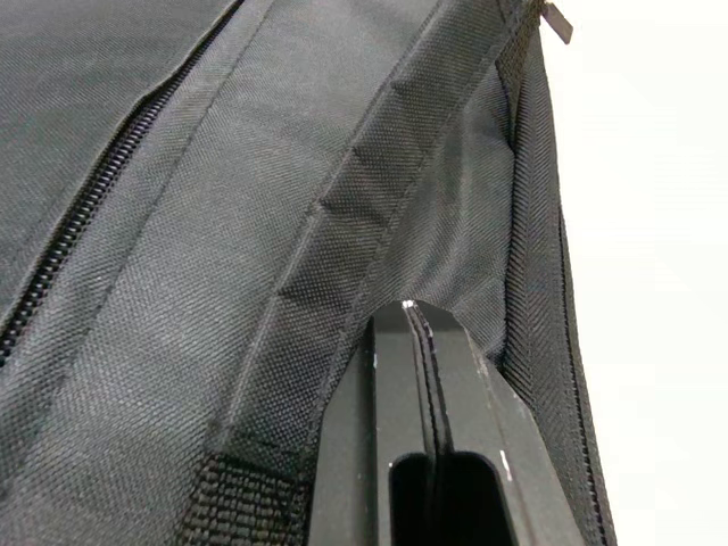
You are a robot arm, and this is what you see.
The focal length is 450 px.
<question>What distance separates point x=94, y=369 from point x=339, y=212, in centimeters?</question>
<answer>5.3 cm.</answer>
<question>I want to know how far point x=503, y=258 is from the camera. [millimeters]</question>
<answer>114 mm.</answer>
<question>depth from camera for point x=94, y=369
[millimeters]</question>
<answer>71 mm.</answer>
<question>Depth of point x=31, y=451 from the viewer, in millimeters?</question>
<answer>64 mm.</answer>
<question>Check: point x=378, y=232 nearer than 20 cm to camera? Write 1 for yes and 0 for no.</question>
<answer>1</answer>
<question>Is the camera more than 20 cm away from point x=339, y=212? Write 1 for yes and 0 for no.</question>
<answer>0</answer>
